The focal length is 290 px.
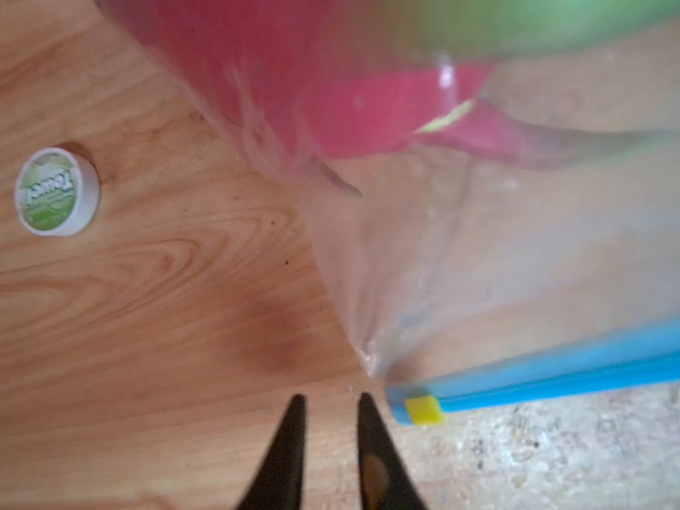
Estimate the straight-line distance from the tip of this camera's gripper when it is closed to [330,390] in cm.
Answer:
3.8

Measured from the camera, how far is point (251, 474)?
0.138 meters

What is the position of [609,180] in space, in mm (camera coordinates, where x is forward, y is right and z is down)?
(119, 108, -28)

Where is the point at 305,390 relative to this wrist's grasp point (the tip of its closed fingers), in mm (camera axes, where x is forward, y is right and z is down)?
(39, -12, 12)

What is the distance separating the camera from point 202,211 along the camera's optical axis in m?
0.147

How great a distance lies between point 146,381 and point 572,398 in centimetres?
19.7

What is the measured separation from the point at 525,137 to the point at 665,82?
5.4 centimetres

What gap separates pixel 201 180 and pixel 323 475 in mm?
147

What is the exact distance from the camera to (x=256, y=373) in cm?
13.9

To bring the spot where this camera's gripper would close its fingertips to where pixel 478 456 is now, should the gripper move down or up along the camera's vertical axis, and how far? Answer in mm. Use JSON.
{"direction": "down", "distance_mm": 30}

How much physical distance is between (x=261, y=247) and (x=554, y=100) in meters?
0.143

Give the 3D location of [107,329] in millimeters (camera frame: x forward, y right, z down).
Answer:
(153, -128, 38)

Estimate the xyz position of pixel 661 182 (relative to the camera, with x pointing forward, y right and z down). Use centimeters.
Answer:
(11.6, 12.5, -2.6)

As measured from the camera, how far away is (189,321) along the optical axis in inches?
5.72

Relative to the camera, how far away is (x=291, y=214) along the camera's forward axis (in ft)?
0.456

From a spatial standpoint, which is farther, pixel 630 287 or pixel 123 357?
pixel 123 357

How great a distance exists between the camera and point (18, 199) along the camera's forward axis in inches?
6.05

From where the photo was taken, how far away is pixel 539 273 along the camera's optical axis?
12.1cm

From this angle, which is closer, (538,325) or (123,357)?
(538,325)

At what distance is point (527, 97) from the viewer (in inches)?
4.90

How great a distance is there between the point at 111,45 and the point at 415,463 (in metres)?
0.263

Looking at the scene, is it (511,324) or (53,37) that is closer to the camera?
(511,324)

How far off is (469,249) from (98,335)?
19.7 cm

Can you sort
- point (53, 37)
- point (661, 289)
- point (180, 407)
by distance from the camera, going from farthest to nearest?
point (53, 37) → point (180, 407) → point (661, 289)

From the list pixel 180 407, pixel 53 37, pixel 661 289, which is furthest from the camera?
pixel 53 37

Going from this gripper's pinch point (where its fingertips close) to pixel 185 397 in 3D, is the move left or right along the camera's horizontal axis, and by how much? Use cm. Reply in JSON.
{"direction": "left", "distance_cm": 7.5}

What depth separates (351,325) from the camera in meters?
0.133
